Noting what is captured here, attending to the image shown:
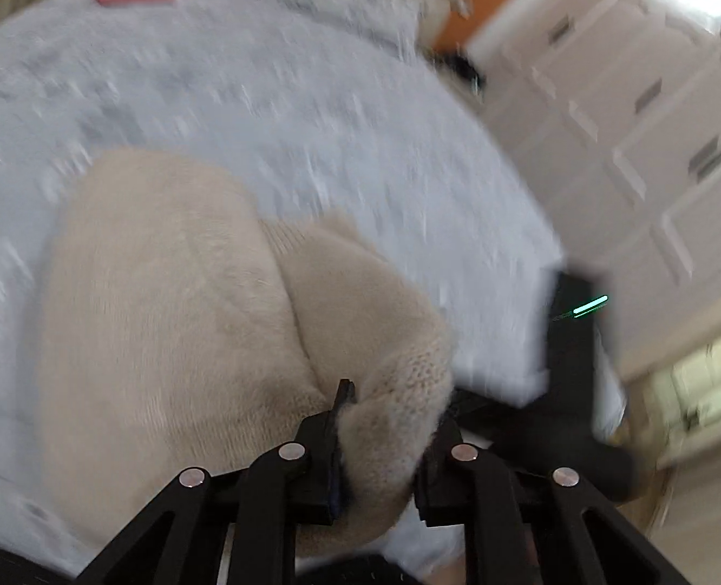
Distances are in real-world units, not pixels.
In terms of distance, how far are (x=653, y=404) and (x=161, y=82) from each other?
2.080m

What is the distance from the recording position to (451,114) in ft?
3.221

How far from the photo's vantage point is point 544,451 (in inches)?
3.72

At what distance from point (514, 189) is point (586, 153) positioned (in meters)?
0.882

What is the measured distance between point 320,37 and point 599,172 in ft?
4.446

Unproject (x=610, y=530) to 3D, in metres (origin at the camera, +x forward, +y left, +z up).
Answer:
(0.040, -0.051, -0.049)

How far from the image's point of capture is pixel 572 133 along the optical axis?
134.6cm

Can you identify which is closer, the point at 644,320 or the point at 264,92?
the point at 264,92

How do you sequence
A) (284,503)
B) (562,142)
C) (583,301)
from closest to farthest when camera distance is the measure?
1. (284,503)
2. (583,301)
3. (562,142)

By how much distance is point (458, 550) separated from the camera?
0.760 ft

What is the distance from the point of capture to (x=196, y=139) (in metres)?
0.337

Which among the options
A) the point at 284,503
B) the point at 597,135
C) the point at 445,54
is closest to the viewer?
the point at 284,503

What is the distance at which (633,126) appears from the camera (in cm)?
104.1

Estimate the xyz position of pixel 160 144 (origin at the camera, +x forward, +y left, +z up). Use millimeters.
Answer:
(304, 230, 170)

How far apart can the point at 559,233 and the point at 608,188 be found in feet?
1.171

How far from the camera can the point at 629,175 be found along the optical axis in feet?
3.565

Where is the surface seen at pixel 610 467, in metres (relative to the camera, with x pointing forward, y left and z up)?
(0.083, -0.090, -0.063)

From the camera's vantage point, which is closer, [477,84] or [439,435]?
[439,435]

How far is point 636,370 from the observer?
1.040 meters

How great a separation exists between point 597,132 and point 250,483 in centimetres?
187.3

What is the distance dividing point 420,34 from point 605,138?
3.717 ft

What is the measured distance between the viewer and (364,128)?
562mm

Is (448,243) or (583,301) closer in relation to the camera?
(583,301)
